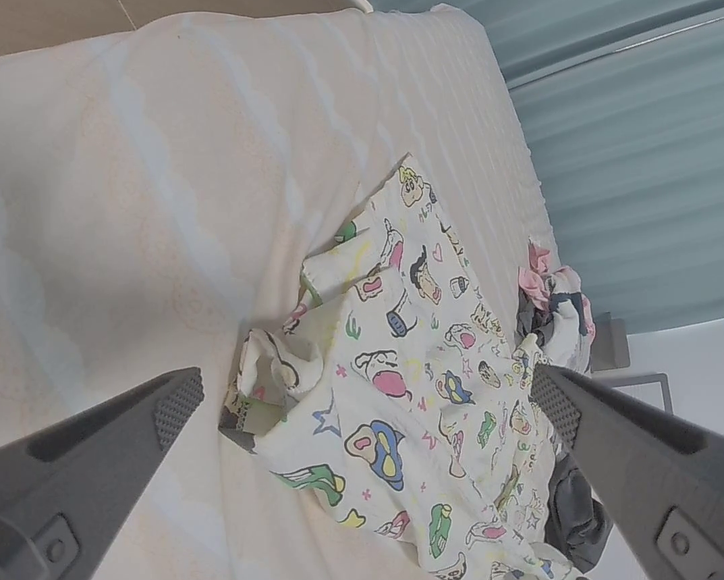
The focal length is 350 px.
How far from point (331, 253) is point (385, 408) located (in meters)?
0.103

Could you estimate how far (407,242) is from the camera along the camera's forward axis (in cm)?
31.5

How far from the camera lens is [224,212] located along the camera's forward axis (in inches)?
6.48

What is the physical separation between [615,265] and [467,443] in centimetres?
172.2

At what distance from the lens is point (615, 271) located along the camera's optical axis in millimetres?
1620

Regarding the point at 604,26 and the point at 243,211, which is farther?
the point at 604,26

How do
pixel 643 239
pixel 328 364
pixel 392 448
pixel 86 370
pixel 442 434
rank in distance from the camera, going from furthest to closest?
pixel 643 239 > pixel 442 434 > pixel 392 448 > pixel 328 364 > pixel 86 370

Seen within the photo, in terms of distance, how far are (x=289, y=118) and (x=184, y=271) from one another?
0.125 meters

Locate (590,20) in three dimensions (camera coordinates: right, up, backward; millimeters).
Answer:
(832, 902, -854)

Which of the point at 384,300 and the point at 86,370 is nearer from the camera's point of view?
the point at 86,370

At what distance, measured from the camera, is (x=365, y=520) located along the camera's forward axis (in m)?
0.209

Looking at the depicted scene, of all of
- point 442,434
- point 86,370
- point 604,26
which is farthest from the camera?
point 604,26

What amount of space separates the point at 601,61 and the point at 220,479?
1.519 m

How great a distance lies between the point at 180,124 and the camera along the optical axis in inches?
5.84

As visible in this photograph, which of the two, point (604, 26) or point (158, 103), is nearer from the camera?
point (158, 103)

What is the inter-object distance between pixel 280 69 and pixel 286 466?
0.238 metres

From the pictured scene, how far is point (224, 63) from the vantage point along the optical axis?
0.173 meters

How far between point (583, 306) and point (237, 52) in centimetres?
87.4

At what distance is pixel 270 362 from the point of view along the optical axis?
0.157 metres

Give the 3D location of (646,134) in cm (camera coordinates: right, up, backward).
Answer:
(115.3, 55.6, -106.2)

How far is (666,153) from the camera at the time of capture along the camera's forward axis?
107.7 centimetres

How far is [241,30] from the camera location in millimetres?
189

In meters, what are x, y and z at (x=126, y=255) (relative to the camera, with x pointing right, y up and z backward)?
(-0.095, 0.010, -0.126)
